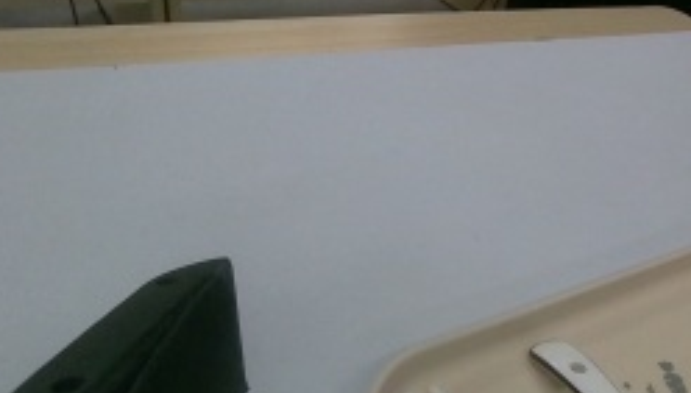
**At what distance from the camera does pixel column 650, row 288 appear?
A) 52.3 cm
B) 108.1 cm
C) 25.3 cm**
C)

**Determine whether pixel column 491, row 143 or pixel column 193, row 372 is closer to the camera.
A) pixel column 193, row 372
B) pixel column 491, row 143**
A)

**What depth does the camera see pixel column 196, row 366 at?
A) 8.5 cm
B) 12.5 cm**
A)

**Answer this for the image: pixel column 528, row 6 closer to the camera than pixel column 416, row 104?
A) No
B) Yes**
A)

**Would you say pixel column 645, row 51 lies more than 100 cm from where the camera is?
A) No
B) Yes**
A)

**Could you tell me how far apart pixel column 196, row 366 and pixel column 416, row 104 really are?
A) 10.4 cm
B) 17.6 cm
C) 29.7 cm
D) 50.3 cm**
C)

